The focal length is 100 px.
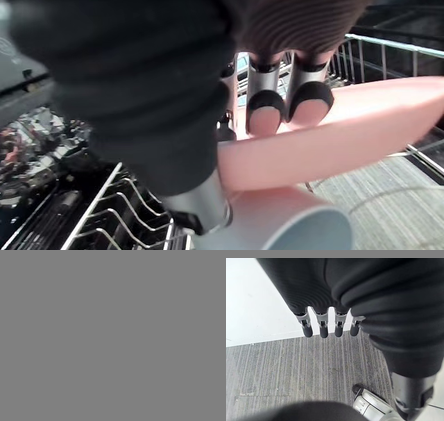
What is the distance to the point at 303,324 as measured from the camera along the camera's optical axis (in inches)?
5.86

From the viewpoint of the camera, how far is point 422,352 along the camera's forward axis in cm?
6.5

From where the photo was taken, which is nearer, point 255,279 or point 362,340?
point 255,279

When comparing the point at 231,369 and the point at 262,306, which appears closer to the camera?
the point at 262,306

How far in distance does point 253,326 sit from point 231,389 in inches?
19.62

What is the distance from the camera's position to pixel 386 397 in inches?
19.53

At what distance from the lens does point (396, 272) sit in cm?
4.6

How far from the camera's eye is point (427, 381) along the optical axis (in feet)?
0.261

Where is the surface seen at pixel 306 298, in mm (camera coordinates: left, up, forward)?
(25, 35, 82)

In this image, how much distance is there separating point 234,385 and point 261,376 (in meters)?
0.234

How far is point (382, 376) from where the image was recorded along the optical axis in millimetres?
523

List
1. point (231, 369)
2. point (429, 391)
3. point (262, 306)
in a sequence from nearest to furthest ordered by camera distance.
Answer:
point (429, 391) < point (262, 306) < point (231, 369)

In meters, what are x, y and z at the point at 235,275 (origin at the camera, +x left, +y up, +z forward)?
(0.307, 0.202, 0.299)

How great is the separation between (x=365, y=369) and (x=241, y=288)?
61.4cm

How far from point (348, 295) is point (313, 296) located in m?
0.029

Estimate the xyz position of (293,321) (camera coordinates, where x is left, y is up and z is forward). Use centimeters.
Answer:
(25.1, 11.8, 58.2)

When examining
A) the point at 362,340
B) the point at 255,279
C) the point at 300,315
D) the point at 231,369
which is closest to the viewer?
the point at 300,315

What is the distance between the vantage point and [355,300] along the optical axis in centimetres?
6.6

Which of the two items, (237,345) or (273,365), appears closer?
(273,365)

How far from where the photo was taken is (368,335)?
23.72 inches

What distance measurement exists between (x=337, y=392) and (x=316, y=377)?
0.146 metres

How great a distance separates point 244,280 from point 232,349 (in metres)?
0.773

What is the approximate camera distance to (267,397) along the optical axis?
2.053 ft
